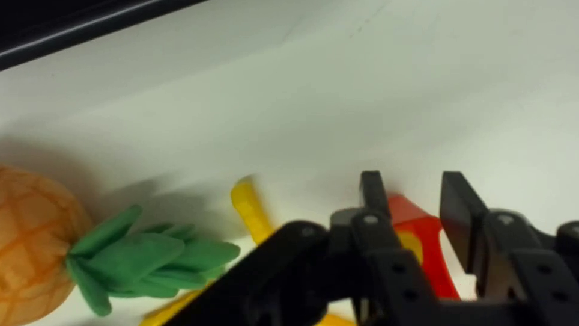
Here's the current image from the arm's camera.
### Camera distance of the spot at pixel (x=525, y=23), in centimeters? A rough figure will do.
23 cm.

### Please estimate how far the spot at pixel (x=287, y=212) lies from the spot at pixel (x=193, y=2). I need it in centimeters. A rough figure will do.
13 cm.

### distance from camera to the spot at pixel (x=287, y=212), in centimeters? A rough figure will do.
27 cm.

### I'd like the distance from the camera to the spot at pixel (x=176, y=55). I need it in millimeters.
257 mm.

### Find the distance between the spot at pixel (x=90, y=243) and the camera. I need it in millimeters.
232 mm.

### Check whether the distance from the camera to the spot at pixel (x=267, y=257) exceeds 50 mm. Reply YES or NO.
YES.

